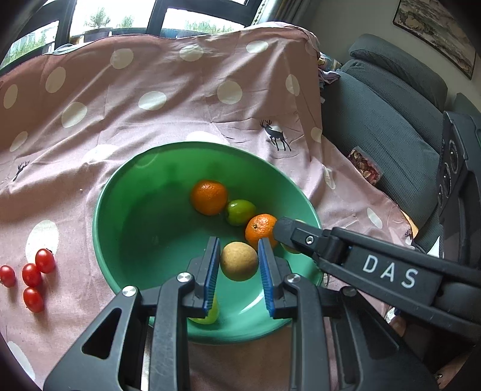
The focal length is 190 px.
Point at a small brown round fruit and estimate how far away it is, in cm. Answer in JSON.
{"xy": [239, 263], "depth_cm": 11.1}
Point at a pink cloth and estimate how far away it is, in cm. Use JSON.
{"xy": [159, 84], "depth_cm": 36.9}
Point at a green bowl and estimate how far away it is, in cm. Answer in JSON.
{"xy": [147, 228], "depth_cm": 18.4}
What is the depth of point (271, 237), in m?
0.198
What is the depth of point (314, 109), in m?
0.515
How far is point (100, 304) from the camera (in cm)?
10.8
